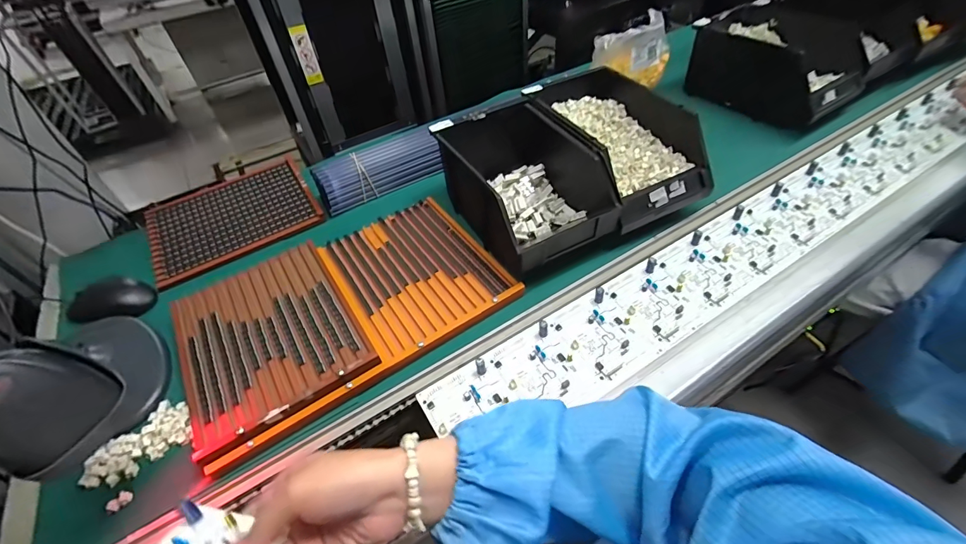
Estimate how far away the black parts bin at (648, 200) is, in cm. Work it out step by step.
Endpoints: (589, 70), (681, 208)
Physical size ≈ 24.1 cm
Size in pixels = √((681 - 589)² + (208 - 70)²) = 166 px
Focal length ≈ 420 px
Depth = focal length · physical size / size in pixels = 420 · 24.1 / 166 = 61.0 cm
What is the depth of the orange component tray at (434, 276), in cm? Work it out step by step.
Endpoints: (376, 352), (523, 283)
Physical size ≈ 21.0 cm
Size in pixels = √((523 - 376)² + (352 - 283)²) = 162 px
Depth = focal length · physical size / size in pixels = 420 · 21.0 / 162 = 54.4 cm
